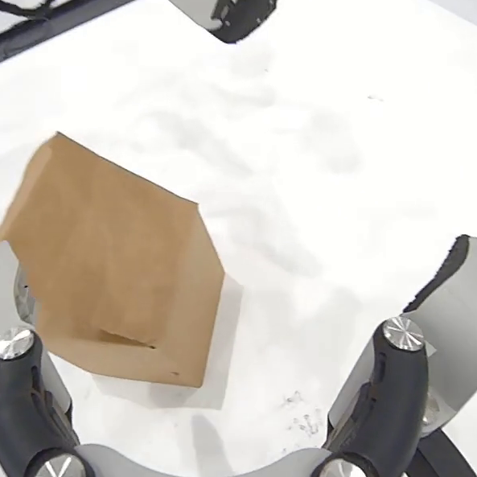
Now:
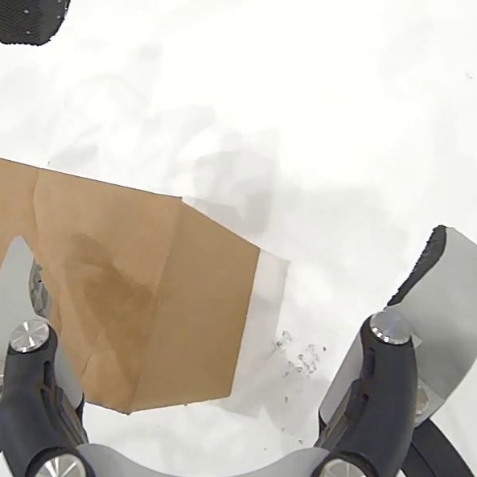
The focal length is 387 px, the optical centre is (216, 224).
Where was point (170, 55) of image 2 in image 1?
[250, 126]
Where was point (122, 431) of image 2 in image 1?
[105, 438]
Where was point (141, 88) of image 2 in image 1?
[216, 140]
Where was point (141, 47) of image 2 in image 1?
[225, 108]
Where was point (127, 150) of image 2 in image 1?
[186, 186]
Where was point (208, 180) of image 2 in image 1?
[258, 240]
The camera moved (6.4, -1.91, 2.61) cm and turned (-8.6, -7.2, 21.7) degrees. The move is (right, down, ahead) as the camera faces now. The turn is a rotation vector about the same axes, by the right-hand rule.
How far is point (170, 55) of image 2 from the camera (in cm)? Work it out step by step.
Match in image 1: (250, 126)
Lens distortion: small
With the camera's turn undone = (250, 126) rotated by (8.6, 7.2, -21.7) degrees = (249, 45)
Parallax in x = 249 - 170 = 79 px
Pixels from centre = 249 - 216 = 33 px
Depth = (focal length * move right - pixels from centre * move ahead) / parallax = (387 * 6.4 - 33 * 2.61) / 79 = (2476.8 - 86.13) / 79 = 2390.67 / 79 = 30.3 cm
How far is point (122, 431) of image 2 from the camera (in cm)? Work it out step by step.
Match in image 1: (105, 438)
Lens distortion: small
With the camera's turn undone = (105, 438) rotated by (8.6, 7.2, -21.7) degrees = (229, 380)
Parallax in x = 229 - 122 = 107 px
Pixels from centre = 229 - 216 = 13 px
Depth = (focal length * move right - pixels from centre * move ahead) / parallax = (387 * 6.4 - 13 * 2.61) / 107 = (2476.8 - 33.93) / 107 = 2442.87 / 107 = 22.8 cm
